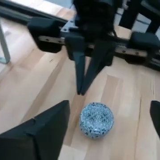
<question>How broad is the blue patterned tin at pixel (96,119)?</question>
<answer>6.2 cm</answer>
